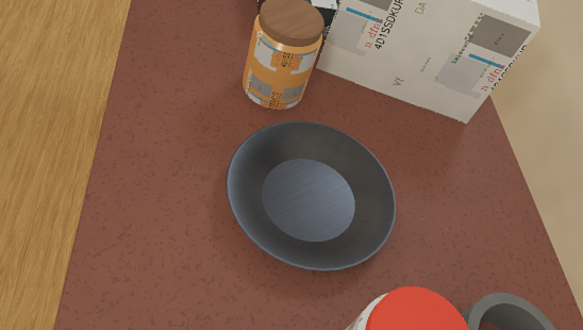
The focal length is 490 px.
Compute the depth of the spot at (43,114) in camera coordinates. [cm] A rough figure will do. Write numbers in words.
One hundred fifty-three centimetres

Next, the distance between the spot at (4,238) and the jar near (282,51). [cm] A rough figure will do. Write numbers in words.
One hundred eleven centimetres

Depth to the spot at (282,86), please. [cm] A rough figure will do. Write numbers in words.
Fifty-four centimetres

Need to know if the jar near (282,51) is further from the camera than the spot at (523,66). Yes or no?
No

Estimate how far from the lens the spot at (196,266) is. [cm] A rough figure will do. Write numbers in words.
Forty-five centimetres

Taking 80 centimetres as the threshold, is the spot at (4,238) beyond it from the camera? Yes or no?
Yes

